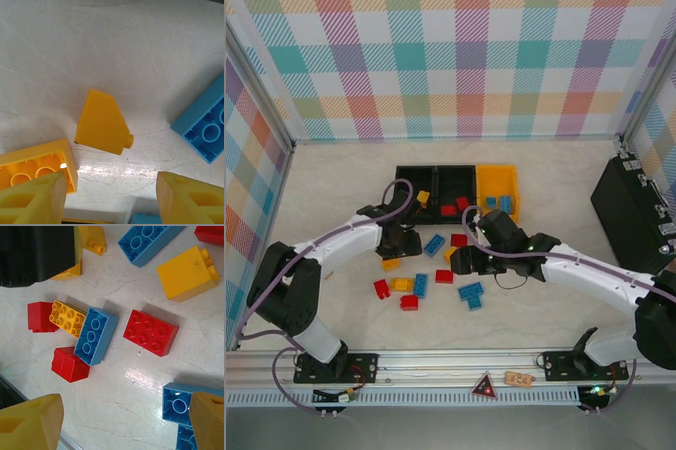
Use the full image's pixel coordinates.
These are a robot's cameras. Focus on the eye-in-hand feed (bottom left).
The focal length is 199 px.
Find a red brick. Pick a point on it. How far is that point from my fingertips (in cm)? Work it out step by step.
Where the fingertips would meet: pixel (125, 404), depth ≈ 9.3 cm
Red brick: pixel (151, 333), depth ≈ 19.6 cm
Forward = object depth − fingertip depth = 19.6 − 9.3 = 10.3 cm
Right of the fingertips ≈ 2.7 cm
Down from the fingertips ≈ -3.1 cm
Total distance = √(forward² + right² + down²) = √(10.3² + 2.7² + (-3.1)²) = 11.1 cm
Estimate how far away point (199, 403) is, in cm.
8.3
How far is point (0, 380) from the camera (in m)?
0.390
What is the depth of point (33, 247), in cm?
14.5
